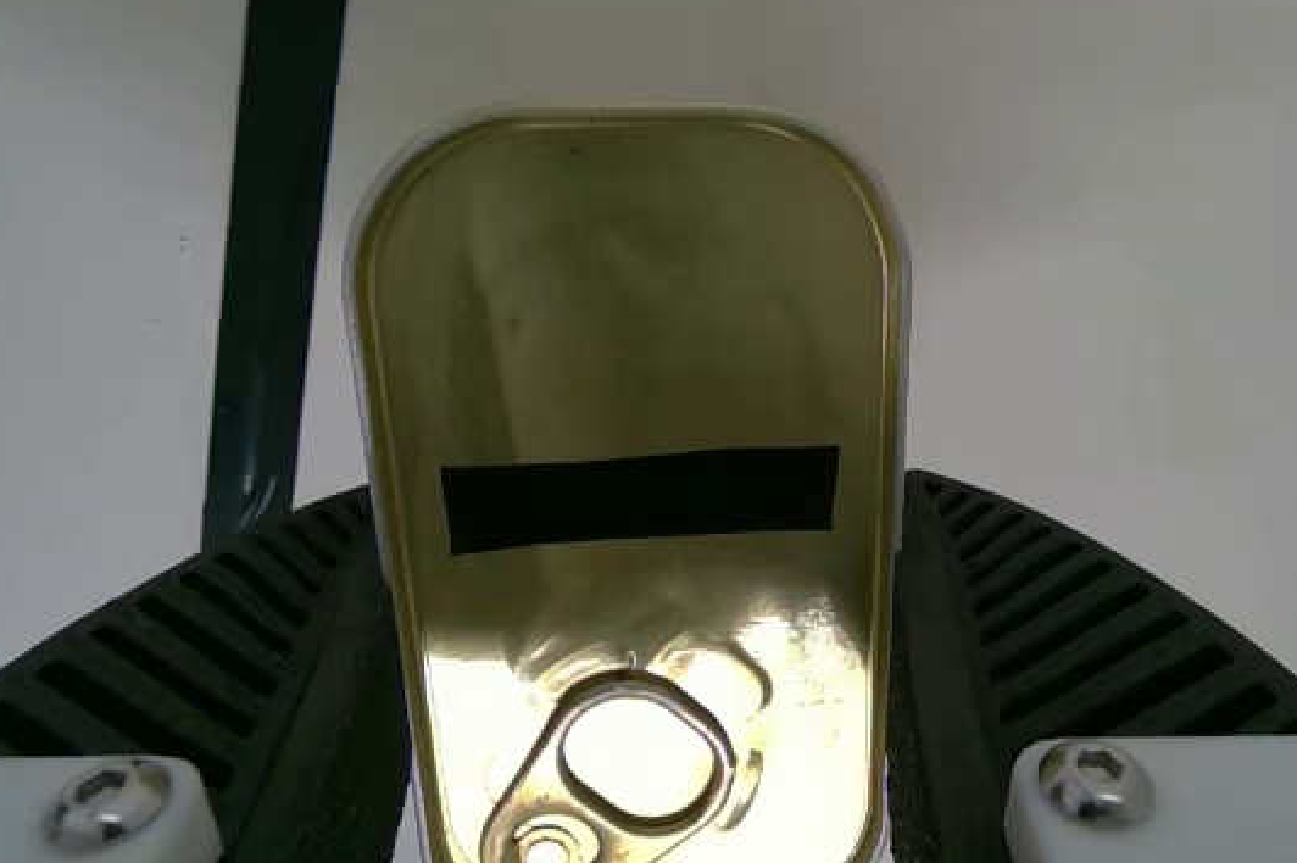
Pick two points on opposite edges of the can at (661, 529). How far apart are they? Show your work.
Real size: about 5.4 cm
Edges: (382, 539), (896, 522)
Size in pixels = sqrt((896 - 382)^2 + (539 - 522)^2) = 514 px
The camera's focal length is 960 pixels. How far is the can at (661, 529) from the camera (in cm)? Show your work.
Depth = focal length * real size / size in pixels = 960 * 5.4 / 514 = 10.1 cm
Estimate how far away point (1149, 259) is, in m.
0.207
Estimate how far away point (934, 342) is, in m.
0.206
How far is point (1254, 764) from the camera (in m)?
0.064
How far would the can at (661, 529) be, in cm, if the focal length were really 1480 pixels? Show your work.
Depth = focal length * real size / size in pixels = 1480 * 5.4 / 514 = 15.5 cm
